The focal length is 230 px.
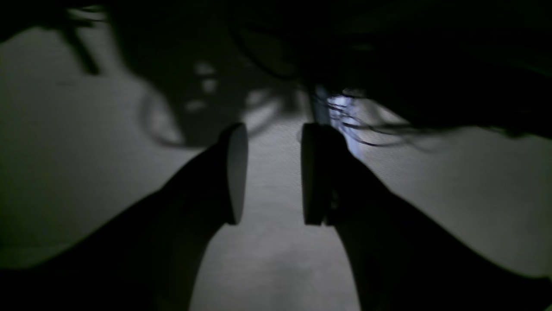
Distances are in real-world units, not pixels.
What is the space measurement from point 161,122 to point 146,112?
0.013 meters

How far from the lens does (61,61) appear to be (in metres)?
0.167

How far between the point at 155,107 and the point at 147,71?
2.5cm

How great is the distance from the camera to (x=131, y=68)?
0.168 metres

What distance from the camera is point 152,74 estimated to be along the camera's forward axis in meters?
0.169

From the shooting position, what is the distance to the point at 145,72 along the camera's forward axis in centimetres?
16.8

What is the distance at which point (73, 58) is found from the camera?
0.166 m

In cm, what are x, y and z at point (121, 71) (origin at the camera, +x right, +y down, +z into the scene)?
(-11.5, -6.2, 16.9)

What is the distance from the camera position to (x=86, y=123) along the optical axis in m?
0.185

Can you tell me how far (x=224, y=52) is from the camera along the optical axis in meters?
0.162

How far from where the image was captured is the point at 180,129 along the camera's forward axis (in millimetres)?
184

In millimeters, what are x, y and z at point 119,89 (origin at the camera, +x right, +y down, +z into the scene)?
(-120, -51, 174)

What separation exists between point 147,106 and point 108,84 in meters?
0.031

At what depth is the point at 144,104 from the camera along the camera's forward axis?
17.8cm

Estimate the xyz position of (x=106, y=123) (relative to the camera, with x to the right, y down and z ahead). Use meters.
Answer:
(-0.138, -0.027, 0.184)
